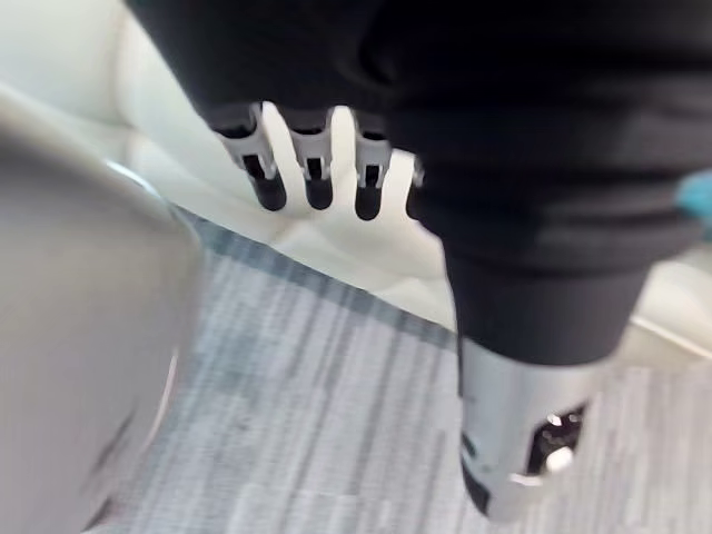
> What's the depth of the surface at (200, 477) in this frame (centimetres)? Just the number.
49.1
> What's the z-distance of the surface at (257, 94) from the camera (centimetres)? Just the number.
6.7
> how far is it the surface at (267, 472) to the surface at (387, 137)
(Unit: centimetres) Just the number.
59.3
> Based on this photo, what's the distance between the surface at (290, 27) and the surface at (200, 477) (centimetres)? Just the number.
59.5
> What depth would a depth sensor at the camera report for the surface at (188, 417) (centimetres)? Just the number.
49.4
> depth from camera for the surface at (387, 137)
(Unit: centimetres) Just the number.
6.2
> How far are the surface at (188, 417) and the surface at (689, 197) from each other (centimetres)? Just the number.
58.2
